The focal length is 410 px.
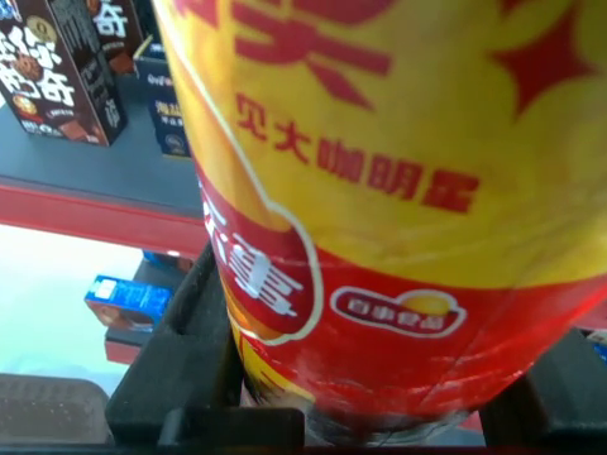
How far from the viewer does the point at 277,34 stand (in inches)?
1.40

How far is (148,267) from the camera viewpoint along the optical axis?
2.598 feet

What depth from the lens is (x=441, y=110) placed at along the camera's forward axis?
0.035m

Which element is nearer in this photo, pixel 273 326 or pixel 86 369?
pixel 273 326

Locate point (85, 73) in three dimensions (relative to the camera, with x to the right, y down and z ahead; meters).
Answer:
(-0.174, -0.123, 0.341)

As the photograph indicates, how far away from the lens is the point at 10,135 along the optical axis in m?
0.400

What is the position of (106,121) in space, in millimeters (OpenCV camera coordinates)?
(-176, -95, 382)

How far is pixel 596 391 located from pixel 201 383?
0.221ft

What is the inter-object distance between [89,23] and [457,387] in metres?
0.379

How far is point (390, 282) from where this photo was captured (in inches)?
1.88

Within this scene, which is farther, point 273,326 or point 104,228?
point 104,228

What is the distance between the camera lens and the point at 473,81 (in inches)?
1.29

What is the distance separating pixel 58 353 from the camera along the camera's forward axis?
1.177 metres

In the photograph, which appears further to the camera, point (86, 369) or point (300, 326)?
point (86, 369)

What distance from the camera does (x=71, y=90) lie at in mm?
348

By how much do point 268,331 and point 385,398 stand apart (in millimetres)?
22

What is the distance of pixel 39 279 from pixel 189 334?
1432mm

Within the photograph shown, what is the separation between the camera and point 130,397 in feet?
0.226

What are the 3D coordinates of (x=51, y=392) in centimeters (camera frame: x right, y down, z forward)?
(-19.1, 12.5, 32.1)

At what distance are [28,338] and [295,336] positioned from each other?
1.393m

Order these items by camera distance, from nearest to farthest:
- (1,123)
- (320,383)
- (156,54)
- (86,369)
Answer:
1. (320,383)
2. (156,54)
3. (1,123)
4. (86,369)

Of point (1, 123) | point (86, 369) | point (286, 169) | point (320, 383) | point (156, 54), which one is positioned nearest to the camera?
point (286, 169)

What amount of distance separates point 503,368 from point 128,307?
68.1 centimetres
